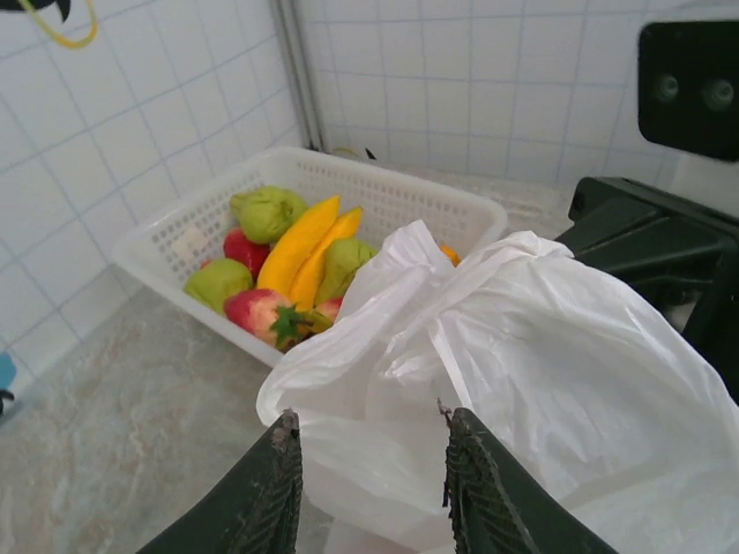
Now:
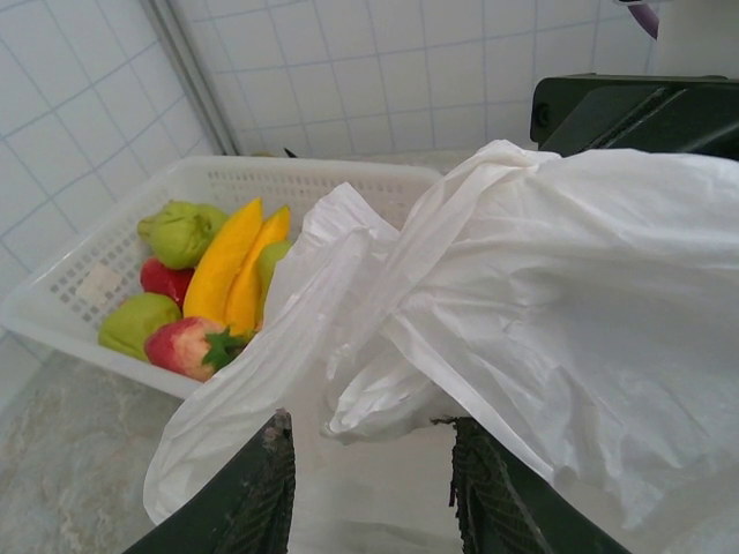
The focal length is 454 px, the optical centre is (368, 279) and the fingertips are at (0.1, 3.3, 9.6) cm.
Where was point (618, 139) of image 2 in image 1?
[610, 242]
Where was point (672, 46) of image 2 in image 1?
[686, 173]
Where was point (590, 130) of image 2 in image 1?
[597, 230]
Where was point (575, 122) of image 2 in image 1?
[592, 220]
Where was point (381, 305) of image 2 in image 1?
[429, 312]
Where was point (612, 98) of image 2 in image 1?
[622, 209]
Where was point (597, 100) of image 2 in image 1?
[612, 207]
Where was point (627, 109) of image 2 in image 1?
[627, 220]
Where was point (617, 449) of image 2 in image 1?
[542, 437]
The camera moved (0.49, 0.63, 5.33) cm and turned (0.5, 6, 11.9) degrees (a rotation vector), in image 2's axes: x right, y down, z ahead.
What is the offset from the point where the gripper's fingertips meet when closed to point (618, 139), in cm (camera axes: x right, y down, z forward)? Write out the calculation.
Match in image 1: (610, 242)
Lens distortion: small
Corrected for the turn = (610, 242) rotated by (-0.5, -6, -11.9) degrees = (540, 206)
Disparity in x = 540 - 618 = -78 px
Pixels from centre = 540 - 368 = 172 px
Depth = (focal length * move right - pixels from centre * move ahead) / disparity = (454 * 0.49 - 172 * 5.33) / (-78) = (222.46 - 916.76) / (-78) = -694.3 / (-78) = 8.9 cm
Right of the camera = (x - centre x) * depth / focal length = (618 - 368) * 8.9 / 454 = 4.9 cm
Down from the camera = (y - centre y) * depth / focal length = (139 - 279) * 8.9 / 454 = -2.7 cm
Offset = (right, down, depth) - fingertips = (4.9, -2.7, 8.9) - (0.1, 3.3, 9.6) = (4.8, -6.0, -0.7) cm
Between the fingers? no
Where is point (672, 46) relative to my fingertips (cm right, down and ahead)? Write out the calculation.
Match in image 1: (686, 173)
Lens distortion: small
Corrected for the turn = (686, 173) rotated by (-0.5, -6, -11.9) degrees = (594, 129)
Disparity in y = 129 - 46 = 83 px
Pixels from centre = 129 - 279 = -150 px
Depth = (focal length * move down - pixels from centre * move ahead) / disparity = (454 * 0.63 - (-150) * 5.33) / 83 = (286.02 - (-799.5)) / 83 = 1085.52 / 83 = 13.1 cm
Right of the camera = (x - centre x) * depth / focal length = (672 - 368) * 13.1 / 454 = 8.8 cm
Down from the camera = (y - centre y) * depth / focal length = (46 - 279) * 13.1 / 454 = -6.7 cm
Offset = (right, down, depth) - fingertips = (8.8, -6.7, 13.1) - (0.1, 3.3, 9.6) = (8.7, -10.0, 3.5) cm
Between the fingers? no
